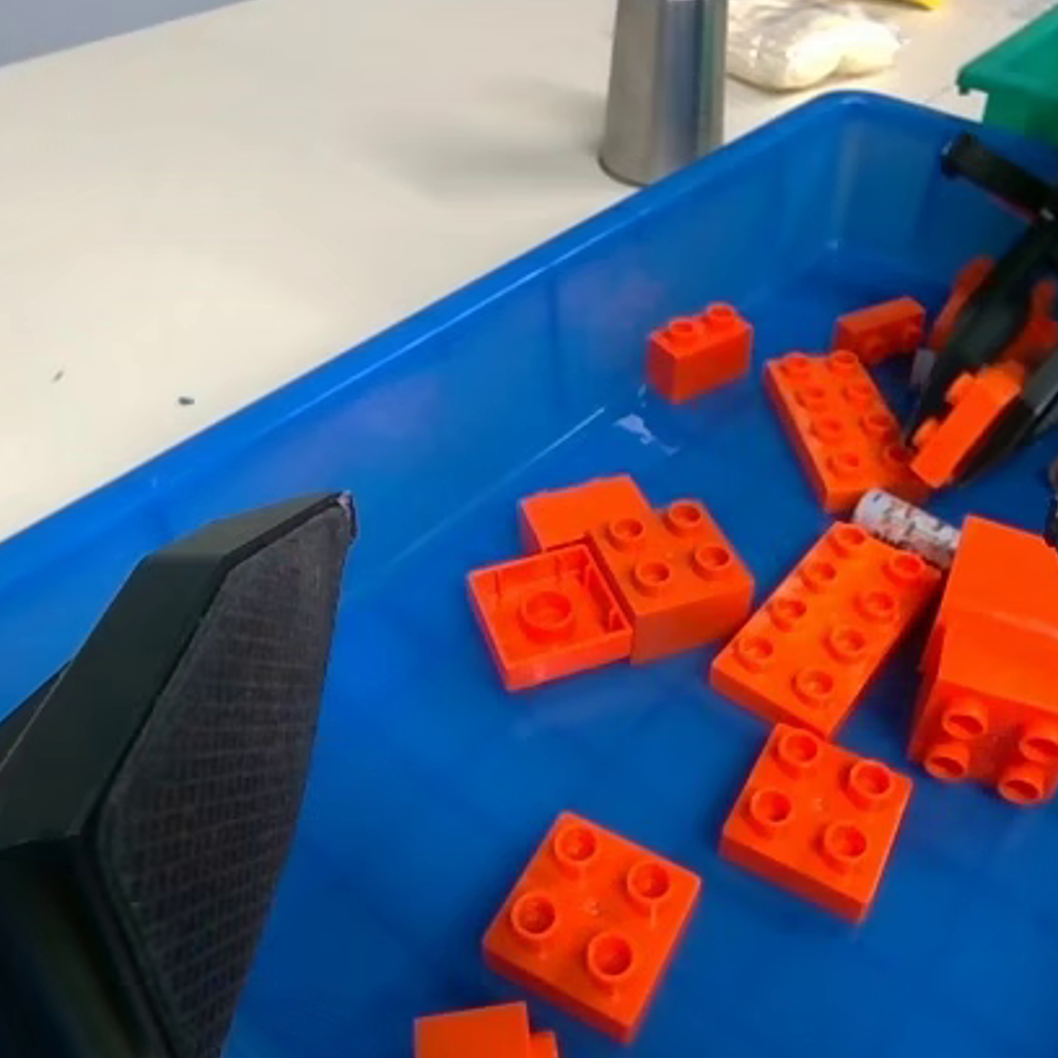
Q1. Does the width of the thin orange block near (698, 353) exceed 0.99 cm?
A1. yes

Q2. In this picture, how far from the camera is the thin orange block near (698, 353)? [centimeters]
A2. I'd say 30.9 cm.

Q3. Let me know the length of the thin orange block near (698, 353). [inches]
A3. I'd say 1.4 in.

